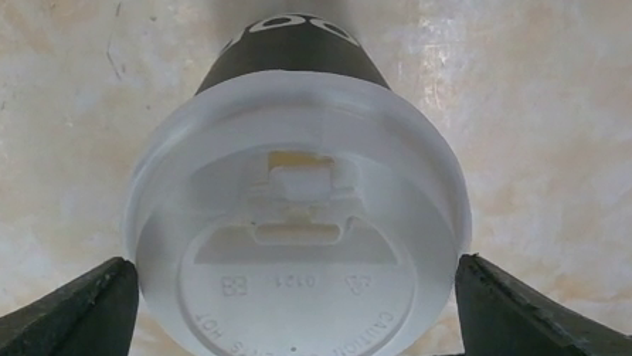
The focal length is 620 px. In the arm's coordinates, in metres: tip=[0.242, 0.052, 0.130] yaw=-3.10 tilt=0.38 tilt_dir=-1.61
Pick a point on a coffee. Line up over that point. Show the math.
Coffee: at (296, 220)
Spot straight below the gripper: (296, 267)
Gap right in the picture ≈ 0.000 m
Gap up in the picture ≈ 0.015 m
Picture right, in the arm's axes = (cos(yaw), sin(yaw)) = (cos(-3.10), sin(-3.10)) = (-0.999, -0.042)
Picture up, in the arm's axes = (-sin(yaw), cos(yaw)) = (0.042, -0.999)
Move = gap right × picture right + gap up × picture up = 0.000 × (-0.999, -0.042) + 0.015 × (0.042, -0.999) = (0.001, -0.015) m
New position = tip + move = (0.242, 0.052) + (0.001, -0.015) = (0.243, 0.037) m
Length of the move = √(0.001² + (-0.015)²) = 0.015 m
Lined up before the move (within 0.02 m)? 0.015 < 0.02, so yes
